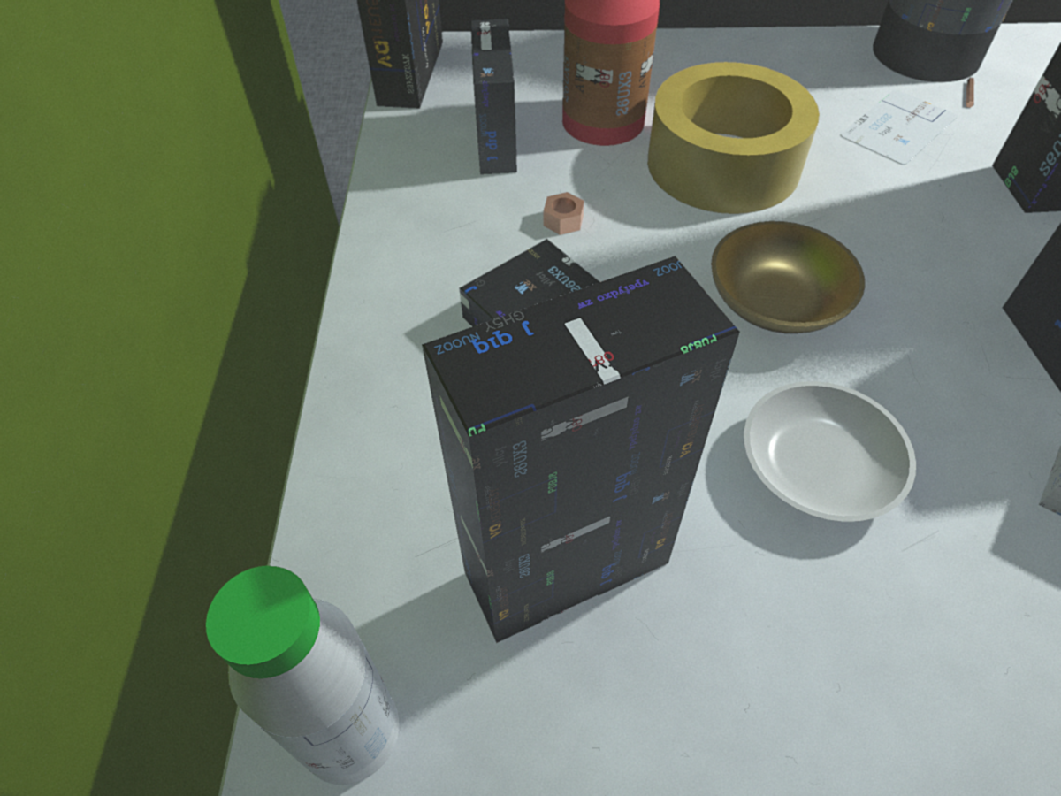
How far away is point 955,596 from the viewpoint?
0.366 meters

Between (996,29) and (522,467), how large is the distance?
60.6 cm

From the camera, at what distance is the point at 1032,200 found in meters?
0.522

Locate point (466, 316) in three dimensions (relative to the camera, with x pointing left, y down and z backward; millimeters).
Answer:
(39, -50, -471)

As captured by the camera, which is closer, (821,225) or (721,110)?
(821,225)

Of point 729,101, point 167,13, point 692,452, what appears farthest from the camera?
point 729,101

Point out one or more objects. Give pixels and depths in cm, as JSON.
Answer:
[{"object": "bottle", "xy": [303, 674], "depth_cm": 23.6}]

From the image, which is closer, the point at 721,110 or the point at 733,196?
the point at 733,196

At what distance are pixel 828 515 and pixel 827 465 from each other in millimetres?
40

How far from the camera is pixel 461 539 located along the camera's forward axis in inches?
13.12

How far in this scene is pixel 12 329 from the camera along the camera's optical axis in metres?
0.324

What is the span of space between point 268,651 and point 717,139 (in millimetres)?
424

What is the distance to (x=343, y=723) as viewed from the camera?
0.265m

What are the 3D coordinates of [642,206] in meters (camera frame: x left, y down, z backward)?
(-0.078, -0.134, -0.540)

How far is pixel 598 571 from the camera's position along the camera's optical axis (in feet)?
1.126

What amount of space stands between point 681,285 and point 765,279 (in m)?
0.260

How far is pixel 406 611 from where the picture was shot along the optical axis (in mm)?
365

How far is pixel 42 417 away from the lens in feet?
1.125
